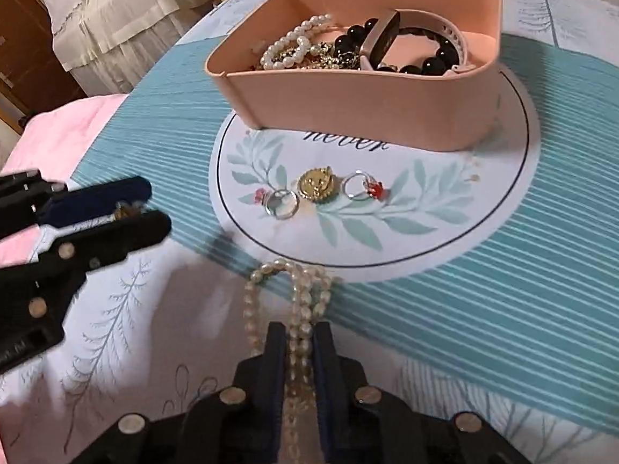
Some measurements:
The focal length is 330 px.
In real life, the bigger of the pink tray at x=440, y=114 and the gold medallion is the pink tray.
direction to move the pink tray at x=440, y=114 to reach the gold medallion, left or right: left
